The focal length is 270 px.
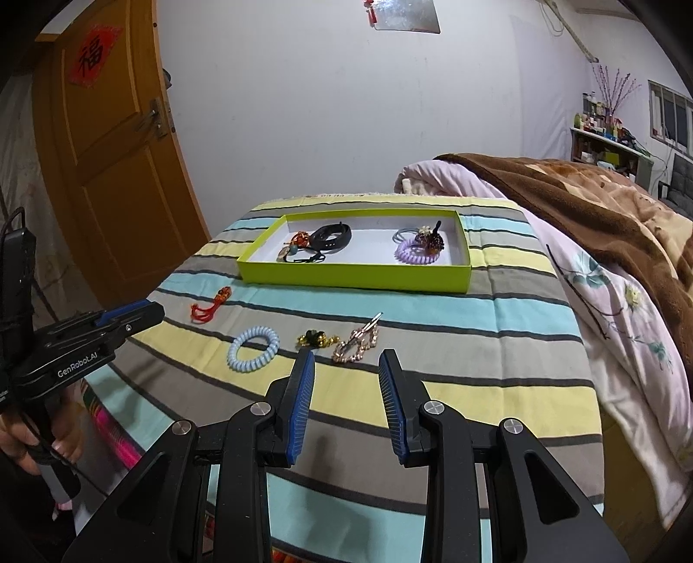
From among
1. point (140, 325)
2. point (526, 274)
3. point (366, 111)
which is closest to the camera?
point (140, 325)

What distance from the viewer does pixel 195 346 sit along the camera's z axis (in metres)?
0.257

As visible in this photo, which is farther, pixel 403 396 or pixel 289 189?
pixel 289 189

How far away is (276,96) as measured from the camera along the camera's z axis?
3.347 ft

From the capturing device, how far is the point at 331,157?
1266mm

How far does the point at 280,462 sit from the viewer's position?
2.50 inches

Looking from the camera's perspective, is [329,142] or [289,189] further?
[289,189]

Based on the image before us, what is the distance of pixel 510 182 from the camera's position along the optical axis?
0.552 m

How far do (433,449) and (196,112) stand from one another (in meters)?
1.523

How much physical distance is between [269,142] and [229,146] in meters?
0.211

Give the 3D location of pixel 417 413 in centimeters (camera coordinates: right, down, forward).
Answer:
(2.3, 3.8, 7.4)

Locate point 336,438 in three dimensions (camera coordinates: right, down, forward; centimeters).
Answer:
(-0.5, 10.2, 16.5)

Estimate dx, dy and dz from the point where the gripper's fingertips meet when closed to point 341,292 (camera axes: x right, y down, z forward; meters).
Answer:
(-0.004, -0.035, 0.162)

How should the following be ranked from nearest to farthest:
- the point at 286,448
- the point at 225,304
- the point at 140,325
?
1. the point at 286,448
2. the point at 140,325
3. the point at 225,304

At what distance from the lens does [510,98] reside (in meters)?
1.127

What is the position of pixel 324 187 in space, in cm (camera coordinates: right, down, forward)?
(-10.6, -55.6, 135.5)

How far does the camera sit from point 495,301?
24.0 centimetres

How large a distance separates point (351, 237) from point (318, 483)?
30.3 centimetres

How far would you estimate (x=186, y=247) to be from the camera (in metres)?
1.070

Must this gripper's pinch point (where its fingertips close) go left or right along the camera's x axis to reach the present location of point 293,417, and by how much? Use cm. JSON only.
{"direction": "left", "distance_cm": 1.7}

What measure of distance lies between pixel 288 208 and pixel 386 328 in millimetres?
407

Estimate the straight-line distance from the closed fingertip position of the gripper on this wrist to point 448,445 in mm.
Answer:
76

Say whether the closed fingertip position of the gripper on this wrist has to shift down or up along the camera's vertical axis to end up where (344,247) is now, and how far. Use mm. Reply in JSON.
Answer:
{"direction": "up", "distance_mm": 96}

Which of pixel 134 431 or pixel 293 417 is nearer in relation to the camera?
pixel 293 417

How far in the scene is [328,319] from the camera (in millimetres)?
262

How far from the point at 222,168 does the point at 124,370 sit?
1.264 m

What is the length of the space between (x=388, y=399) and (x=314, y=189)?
1.404m
